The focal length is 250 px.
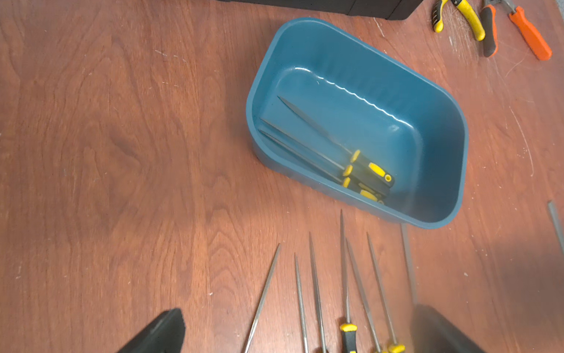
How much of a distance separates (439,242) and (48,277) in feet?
1.359

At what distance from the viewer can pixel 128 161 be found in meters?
0.262

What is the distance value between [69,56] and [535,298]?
0.641 meters

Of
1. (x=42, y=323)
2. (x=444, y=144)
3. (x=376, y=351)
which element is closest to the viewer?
(x=42, y=323)

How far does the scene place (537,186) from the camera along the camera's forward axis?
1.211 feet

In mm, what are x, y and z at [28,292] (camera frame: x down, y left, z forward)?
(91, 211, 225)

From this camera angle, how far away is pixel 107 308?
0.232 metres

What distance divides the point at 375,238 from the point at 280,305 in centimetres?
13.1

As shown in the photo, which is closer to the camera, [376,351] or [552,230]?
[376,351]

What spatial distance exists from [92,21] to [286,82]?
219mm

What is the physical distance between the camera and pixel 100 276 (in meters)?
0.237

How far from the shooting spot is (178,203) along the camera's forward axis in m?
0.262

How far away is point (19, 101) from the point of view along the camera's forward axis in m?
0.256

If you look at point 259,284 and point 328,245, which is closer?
point 259,284

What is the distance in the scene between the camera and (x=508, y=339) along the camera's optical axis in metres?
0.301

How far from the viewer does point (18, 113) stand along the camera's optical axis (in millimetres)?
253

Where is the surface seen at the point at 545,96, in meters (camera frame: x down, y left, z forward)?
(-0.139, -0.491, 0.422)

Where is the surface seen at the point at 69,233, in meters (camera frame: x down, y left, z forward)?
(0.048, 0.191, 0.239)

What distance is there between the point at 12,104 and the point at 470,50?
24.46 inches

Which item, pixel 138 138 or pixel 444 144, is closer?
pixel 138 138

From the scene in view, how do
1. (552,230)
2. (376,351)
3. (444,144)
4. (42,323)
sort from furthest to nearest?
1. (552,230)
2. (444,144)
3. (376,351)
4. (42,323)

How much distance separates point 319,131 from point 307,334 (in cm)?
21.3

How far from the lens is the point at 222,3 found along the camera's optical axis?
0.322m
